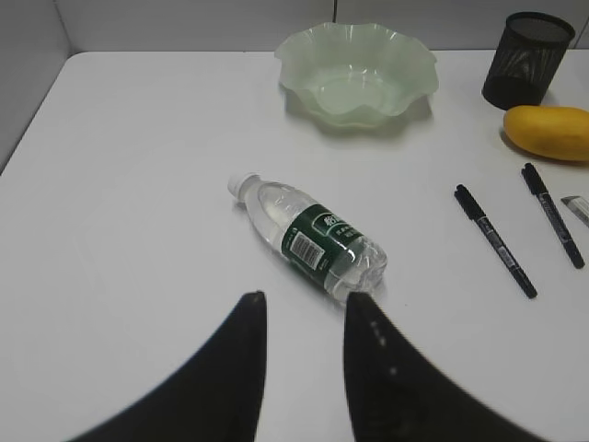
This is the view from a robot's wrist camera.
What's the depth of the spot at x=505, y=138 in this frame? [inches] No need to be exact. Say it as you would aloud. Twenty-two inches.
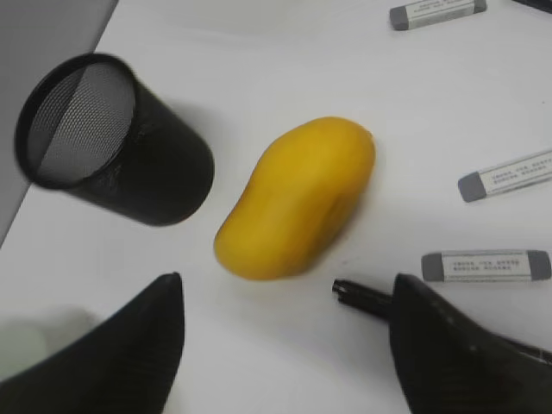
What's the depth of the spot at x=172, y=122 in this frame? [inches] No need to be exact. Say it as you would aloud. Eleven inches.
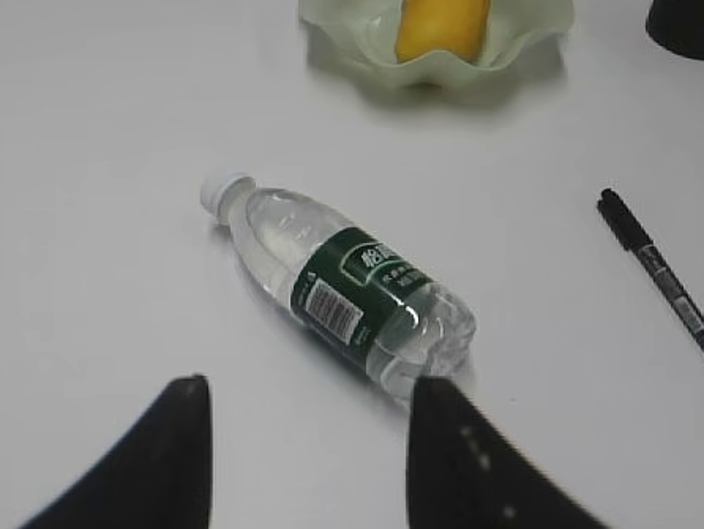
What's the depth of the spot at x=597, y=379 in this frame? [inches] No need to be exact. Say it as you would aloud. Sixteen inches.
